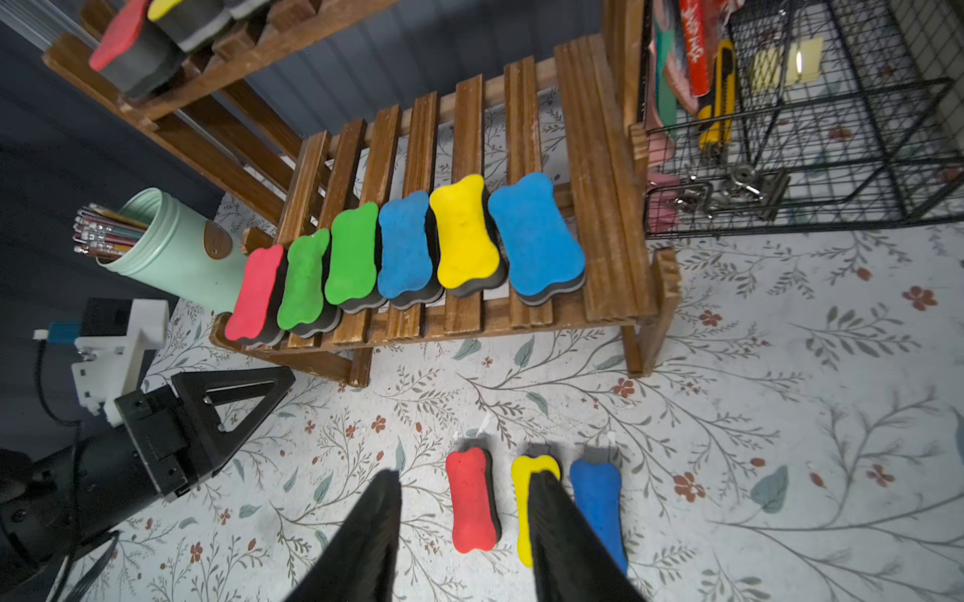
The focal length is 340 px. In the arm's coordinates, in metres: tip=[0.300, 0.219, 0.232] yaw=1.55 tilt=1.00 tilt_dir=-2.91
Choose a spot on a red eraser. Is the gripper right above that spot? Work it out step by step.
Red eraser: pixel (477, 530)
Spot straight below the gripper: (568, 488)
Offset right in the image ≈ -0.072 m
Offset up in the image ≈ -0.028 m
Image right, in the arm's axes = (cos(yaw), sin(yaw)) = (cos(1.55), sin(1.55)) = (0.021, 1.000)
Image up, in the arm's axes = (-sin(yaw), cos(yaw)) = (-1.000, 0.021)
Move = offset right × image right + offset up × image up = -0.072 × (0.021, 1.000) + (-0.028) × (-1.000, 0.021) = (0.026, -0.073) m
New position = tip + move = (0.300, 0.219) + (0.026, -0.073) = (0.326, 0.146) m
Distance to move = √(0.026² + (-0.073)²) = 0.077 m
Lined up (within 0.02 m)? 0.077 ≥ 0.02, so no
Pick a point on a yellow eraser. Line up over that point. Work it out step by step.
Yellow eraser: pixel (467, 247)
Spot straight below the gripper: (568, 488)
Offset right in the image ≈ -0.021 m
Offset up in the image ≈ 0.117 m
Image right, in the arm's axes = (cos(yaw), sin(yaw)) = (cos(1.55), sin(1.55)) = (0.021, 1.000)
Image up, in the arm's axes = (-sin(yaw), cos(yaw)) = (-1.000, 0.021)
Move = offset right × image right + offset up × image up = -0.021 × (0.021, 1.000) + 0.117 × (-1.000, 0.021) = (-0.117, -0.019) m
New position = tip + move = (0.300, 0.219) + (-0.117, -0.019) = (0.183, 0.200) m
Distance to move = √((-0.117)² + (-0.019)²) = 0.119 m
Lined up before moving (within 0.02 m)? 0.119 ≥ 0.02, so no
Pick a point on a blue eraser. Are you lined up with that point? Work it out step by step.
Blue eraser: pixel (547, 258)
Spot straight below the gripper: (568, 488)
Offset right in the image ≈ 0.024 m, ignoring height (the point only appears left of the landing spot because of the viewpoint)
Offset up in the image ≈ 0.100 m
Image right, in the arm's axes = (cos(yaw), sin(yaw)) = (cos(1.55), sin(1.55)) = (0.021, 1.000)
Image up, in the arm's axes = (-sin(yaw), cos(yaw)) = (-1.000, 0.021)
Move = offset right × image right + offset up × image up = 0.024 × (0.021, 1.000) + 0.100 × (-1.000, 0.021) = (-0.099, 0.026) m
New position = tip + move = (0.300, 0.219) + (-0.099, 0.026) = (0.201, 0.245) m
Distance to move = √((-0.099)² + 0.026²) = 0.102 m
Lined up (within 0.02 m)? 0.102 ≥ 0.02, so no
